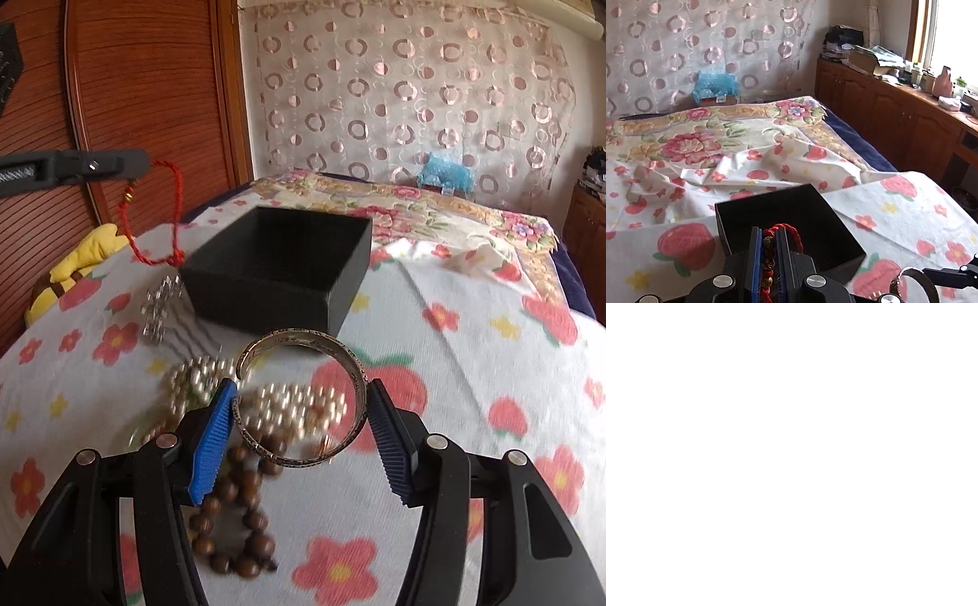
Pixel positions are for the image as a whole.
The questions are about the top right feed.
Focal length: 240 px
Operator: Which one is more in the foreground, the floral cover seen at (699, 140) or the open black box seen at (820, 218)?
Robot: The open black box
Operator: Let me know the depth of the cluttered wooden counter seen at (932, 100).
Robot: Approx. 52.5 in
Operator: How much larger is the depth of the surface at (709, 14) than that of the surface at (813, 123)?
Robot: Approx. 11.6 in
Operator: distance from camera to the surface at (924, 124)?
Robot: Approx. 51.5 in
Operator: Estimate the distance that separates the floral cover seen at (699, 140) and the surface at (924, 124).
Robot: Approx. 50.2 in
